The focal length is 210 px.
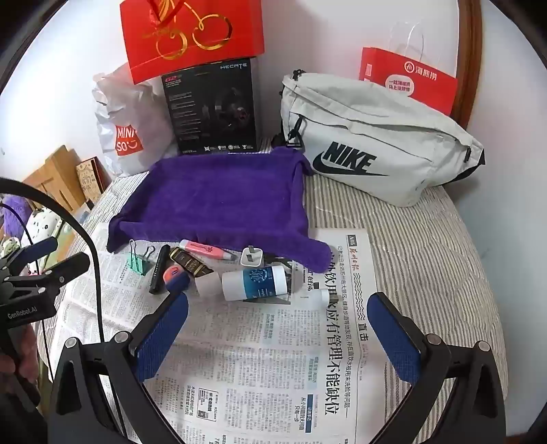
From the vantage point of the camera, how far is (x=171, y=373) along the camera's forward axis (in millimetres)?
184

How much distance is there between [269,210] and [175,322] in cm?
27.2

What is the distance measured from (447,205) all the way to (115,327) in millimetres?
664

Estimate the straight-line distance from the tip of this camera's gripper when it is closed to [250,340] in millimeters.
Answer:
127

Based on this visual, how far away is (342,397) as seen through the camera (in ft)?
0.554

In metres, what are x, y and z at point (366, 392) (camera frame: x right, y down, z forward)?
(0.099, 0.179, 0.168)

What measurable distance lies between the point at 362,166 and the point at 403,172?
0.073 m

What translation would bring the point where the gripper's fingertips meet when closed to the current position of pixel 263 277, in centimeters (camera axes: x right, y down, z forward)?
(-1.8, 1.5, 10.8)

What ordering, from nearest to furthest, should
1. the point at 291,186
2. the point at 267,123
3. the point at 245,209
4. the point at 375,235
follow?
the point at 375,235 → the point at 245,209 → the point at 291,186 → the point at 267,123

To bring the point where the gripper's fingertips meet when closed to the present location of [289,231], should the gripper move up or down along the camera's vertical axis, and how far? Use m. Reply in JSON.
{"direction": "up", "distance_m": 0.038}

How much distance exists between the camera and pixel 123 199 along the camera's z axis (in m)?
0.402

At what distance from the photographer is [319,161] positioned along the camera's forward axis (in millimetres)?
375

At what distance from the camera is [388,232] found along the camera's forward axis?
31.5cm

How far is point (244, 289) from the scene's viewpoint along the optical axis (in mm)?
232

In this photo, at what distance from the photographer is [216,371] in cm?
19.1

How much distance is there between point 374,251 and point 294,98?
11.92 inches

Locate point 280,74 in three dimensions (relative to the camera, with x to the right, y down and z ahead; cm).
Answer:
(0.6, -38.4, 40.8)

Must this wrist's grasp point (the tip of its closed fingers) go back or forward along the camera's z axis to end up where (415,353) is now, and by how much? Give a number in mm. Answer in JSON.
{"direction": "back", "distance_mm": 73}

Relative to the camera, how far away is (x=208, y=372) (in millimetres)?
189

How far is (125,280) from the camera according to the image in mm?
268

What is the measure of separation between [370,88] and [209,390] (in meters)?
0.515

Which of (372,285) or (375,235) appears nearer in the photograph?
(372,285)

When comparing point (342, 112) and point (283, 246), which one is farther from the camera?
point (342, 112)

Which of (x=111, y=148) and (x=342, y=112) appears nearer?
(x=342, y=112)

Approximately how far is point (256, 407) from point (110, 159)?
0.641m

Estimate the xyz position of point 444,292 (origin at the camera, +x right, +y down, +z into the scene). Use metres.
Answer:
(0.254, 0.093, 0.237)

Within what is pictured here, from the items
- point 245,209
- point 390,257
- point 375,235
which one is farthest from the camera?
point 245,209
